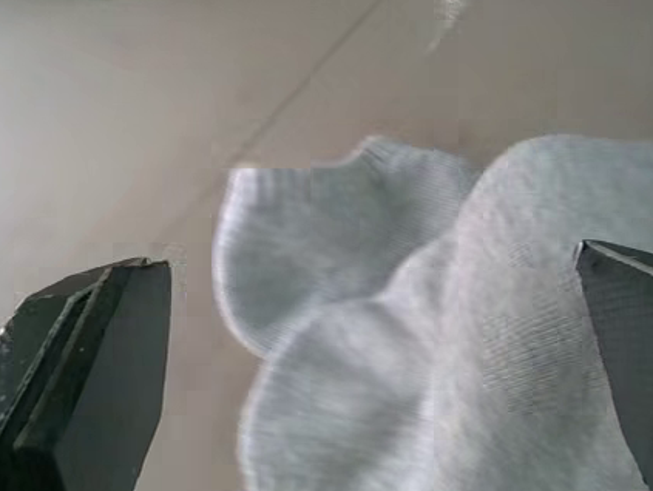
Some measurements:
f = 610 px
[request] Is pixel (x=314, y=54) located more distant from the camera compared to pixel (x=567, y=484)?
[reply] Yes
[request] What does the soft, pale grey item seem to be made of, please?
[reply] Knitted fabric
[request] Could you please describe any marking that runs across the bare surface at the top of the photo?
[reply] A thin, dark diagonal line runs across the surface.
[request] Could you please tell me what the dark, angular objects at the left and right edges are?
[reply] Gripper fingers
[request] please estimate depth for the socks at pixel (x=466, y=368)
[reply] Around 11.0 centimetres
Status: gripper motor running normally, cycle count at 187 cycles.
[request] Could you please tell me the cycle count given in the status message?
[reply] The cycle count is 187 cycles.
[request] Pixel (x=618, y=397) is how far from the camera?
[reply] Around 9.1 centimetres
